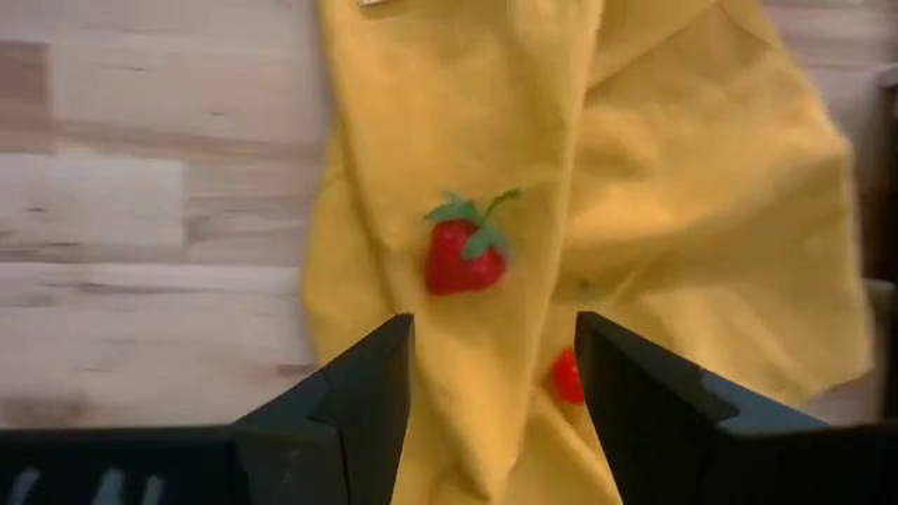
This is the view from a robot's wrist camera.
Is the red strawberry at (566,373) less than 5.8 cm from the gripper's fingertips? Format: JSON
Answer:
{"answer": false}
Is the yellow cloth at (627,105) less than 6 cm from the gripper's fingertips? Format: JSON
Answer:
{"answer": false}
